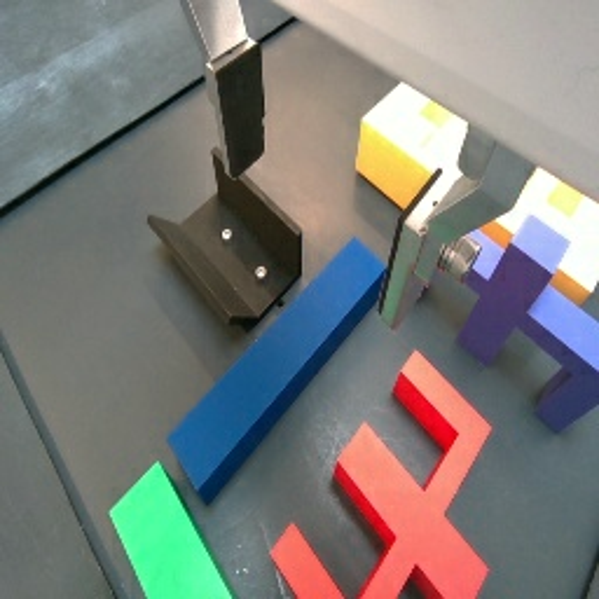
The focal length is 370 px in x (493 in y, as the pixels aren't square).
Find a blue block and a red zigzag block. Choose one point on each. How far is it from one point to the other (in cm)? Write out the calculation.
Blue block: pixel (211, 443), depth ~ 25.2 cm
Red zigzag block: pixel (422, 546), depth ~ 23.1 cm
Gap in the image plane ~ 14.5 cm
Depth gap = 25.2 - 23.1 = 2.1 cm
Straight-line distance = sqrt(gap in the image plane**2 + depth gap**2) = sqrt(14.5**2 + 2.1**2) = 14.7 cm
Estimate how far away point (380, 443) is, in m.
0.26
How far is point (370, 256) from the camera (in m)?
0.32
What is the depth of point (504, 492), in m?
0.27
